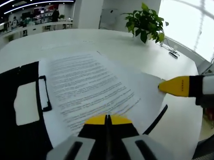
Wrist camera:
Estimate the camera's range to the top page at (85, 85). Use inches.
6.7 in
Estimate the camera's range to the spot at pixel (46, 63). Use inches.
8.0 in
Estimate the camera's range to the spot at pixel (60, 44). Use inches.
14.7 in
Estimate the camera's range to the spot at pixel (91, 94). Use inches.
6.1 in
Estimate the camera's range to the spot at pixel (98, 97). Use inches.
6.0 in
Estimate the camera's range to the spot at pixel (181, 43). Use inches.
54.5 in
